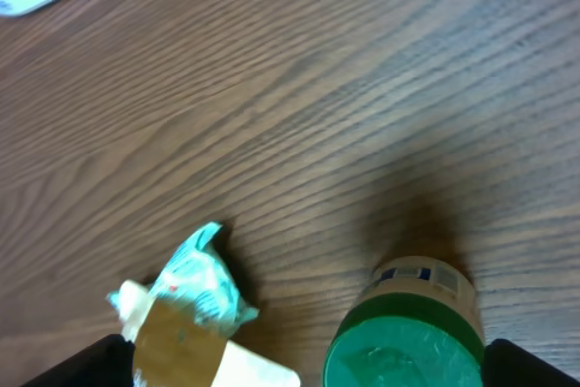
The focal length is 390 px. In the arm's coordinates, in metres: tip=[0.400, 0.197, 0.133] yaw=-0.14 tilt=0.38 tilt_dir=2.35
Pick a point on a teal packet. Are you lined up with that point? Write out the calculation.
Teal packet: pixel (193, 284)
Spot straight below the gripper: (392, 229)
Gap right in the image ≈ -0.112 m
Gap up in the image ≈ -0.035 m
Image right, in the arm's axes = (cos(yaw), sin(yaw)) = (cos(-0.14), sin(-0.14)) = (0.990, -0.140)
Image up, in the arm's axes = (-sin(yaw), cos(yaw)) = (0.140, 0.990)
Move = gap right × image right + gap up × image up = -0.112 × (0.990, -0.140) + (-0.035) × (0.140, 0.990) = (-0.116, -0.019) m
Goal = tip + move = (0.400, 0.197) + (-0.116, -0.019) = (0.284, 0.178) m
Distance to move = √((-0.116)² + (-0.019)²) = 0.118 m
Lined up (within 0.02 m)? 0.118 ≥ 0.02, so no
